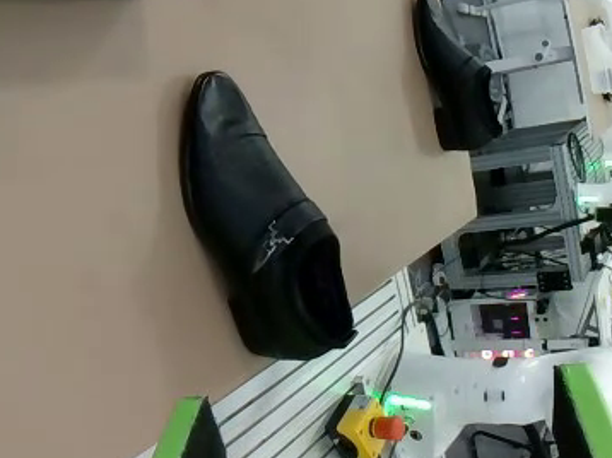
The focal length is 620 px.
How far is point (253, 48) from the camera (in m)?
0.620
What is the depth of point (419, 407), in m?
0.992
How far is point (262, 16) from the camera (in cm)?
63.1
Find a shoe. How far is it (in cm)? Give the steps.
Pixel: (274, 245)
Edges: (196, 79), (319, 355)
Size in pixels = √((319 - 196)² + (355 - 79)²) = 302 px
True size ≈ 27.0 cm
Depth = focal length × true size / size in pixels = 620 × 27.0 / 302 = 55.4 cm
